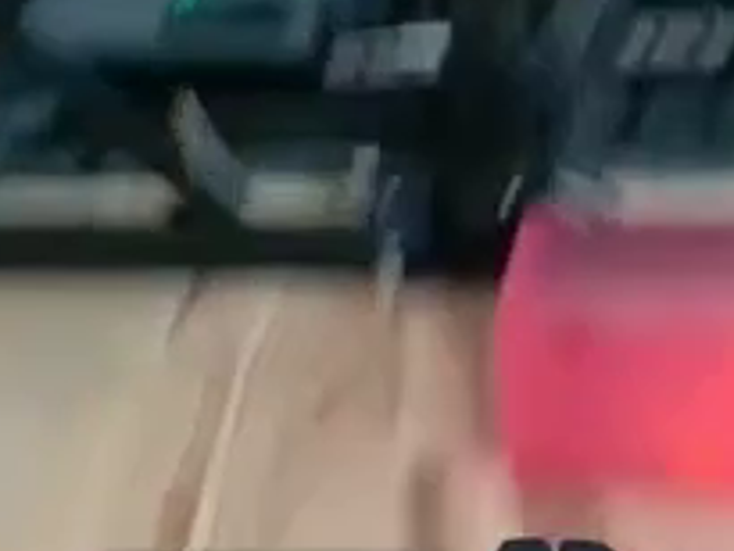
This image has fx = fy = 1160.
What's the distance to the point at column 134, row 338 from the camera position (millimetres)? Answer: 651 millimetres
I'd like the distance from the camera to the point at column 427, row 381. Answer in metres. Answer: 0.598 metres
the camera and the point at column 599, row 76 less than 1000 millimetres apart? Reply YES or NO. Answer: YES
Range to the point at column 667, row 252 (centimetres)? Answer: 64.0 centimetres
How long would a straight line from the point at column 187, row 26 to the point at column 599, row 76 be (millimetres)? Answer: 693 millimetres
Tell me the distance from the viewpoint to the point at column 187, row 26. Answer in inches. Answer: 43.8 inches
